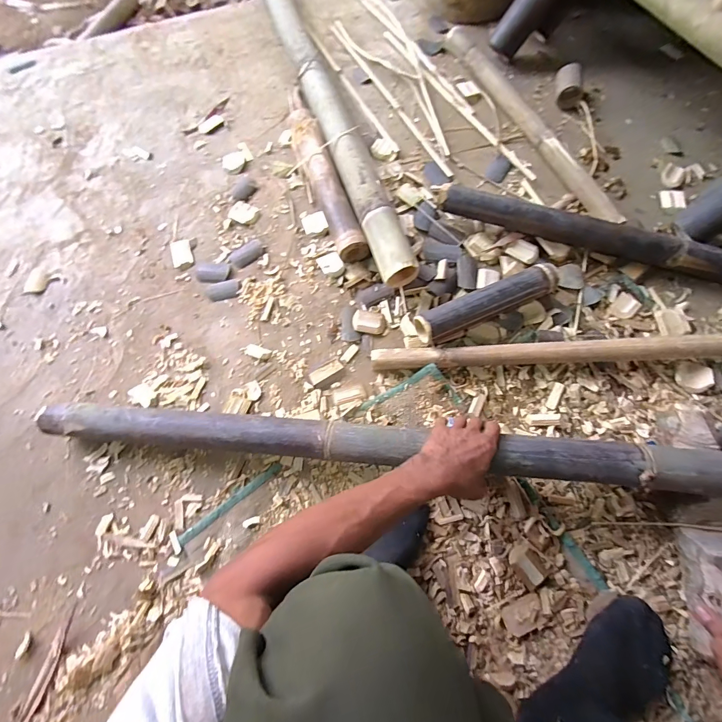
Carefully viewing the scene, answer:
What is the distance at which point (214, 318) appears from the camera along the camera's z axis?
719 mm

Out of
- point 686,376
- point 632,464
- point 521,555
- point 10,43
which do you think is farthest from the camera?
point 10,43

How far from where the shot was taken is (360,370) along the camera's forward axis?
669 mm

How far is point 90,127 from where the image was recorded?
905 mm

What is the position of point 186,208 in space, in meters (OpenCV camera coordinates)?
(-0.386, -0.339, 0.809)

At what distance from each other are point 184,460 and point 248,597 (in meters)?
0.429

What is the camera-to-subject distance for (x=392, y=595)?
16.2cm

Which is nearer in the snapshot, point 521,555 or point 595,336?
point 521,555

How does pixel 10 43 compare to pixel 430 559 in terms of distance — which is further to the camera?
pixel 10 43

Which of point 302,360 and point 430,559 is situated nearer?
point 430,559

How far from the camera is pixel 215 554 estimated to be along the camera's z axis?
0.569m

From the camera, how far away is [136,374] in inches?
27.11

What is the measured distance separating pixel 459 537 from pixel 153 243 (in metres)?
0.822

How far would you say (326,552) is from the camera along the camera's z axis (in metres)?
0.334

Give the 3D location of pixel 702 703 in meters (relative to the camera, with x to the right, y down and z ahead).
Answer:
(0.459, 0.461, 0.491)

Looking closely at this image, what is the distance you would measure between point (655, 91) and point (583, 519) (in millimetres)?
1008

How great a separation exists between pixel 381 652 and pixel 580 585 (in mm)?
556

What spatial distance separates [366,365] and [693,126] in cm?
90.9

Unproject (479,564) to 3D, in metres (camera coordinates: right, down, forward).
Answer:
(0.179, 0.309, 0.554)

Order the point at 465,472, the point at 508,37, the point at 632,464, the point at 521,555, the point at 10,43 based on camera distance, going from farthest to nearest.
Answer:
the point at 10,43, the point at 508,37, the point at 521,555, the point at 632,464, the point at 465,472

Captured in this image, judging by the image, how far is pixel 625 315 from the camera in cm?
67.0

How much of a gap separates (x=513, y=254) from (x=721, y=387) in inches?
16.03

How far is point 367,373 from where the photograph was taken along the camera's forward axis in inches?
26.33
